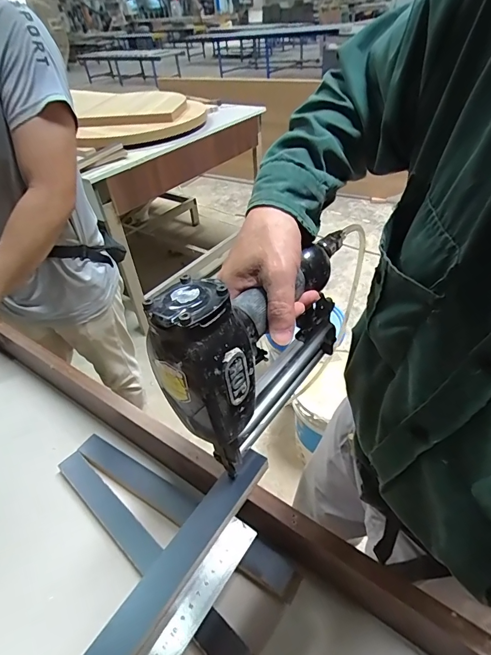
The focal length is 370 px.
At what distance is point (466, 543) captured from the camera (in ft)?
0.98

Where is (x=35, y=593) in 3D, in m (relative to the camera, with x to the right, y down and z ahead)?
(-0.228, 0.288, 0.406)

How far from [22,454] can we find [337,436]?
1.543ft

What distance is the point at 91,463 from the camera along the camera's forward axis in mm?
490

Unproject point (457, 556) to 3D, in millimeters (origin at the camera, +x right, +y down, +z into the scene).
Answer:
(175, 189, 309)

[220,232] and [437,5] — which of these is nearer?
[437,5]

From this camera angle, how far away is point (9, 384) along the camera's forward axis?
62.9 centimetres

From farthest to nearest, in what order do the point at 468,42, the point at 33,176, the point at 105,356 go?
the point at 105,356 → the point at 33,176 → the point at 468,42

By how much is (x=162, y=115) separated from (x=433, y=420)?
177.9cm

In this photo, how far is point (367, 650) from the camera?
1.142ft

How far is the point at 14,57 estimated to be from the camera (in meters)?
0.56

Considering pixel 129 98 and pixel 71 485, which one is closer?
pixel 71 485

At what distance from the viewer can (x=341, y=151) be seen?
1.168 feet

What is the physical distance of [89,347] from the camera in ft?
3.39

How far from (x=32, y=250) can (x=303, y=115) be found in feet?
1.69

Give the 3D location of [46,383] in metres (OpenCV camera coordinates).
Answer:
(-0.337, 0.095, 0.633)

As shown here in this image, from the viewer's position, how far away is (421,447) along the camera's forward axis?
0.31 metres

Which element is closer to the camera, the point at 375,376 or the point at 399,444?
the point at 399,444

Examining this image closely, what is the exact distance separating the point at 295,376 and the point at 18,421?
17.54 inches

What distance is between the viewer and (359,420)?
40.5cm

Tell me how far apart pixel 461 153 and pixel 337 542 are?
1.100ft

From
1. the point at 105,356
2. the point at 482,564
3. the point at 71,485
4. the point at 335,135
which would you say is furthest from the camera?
the point at 105,356

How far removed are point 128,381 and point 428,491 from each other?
1024 millimetres
